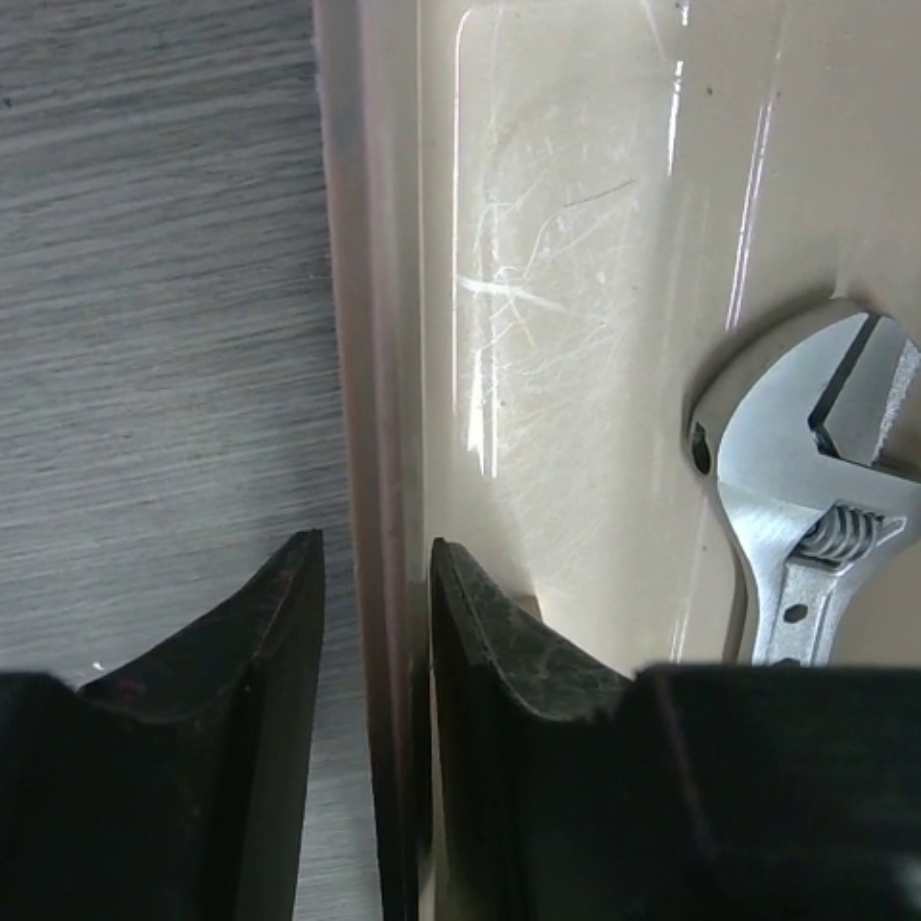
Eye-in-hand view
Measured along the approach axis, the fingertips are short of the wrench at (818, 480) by 0.02 meters.
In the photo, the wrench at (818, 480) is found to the right of the gripper.
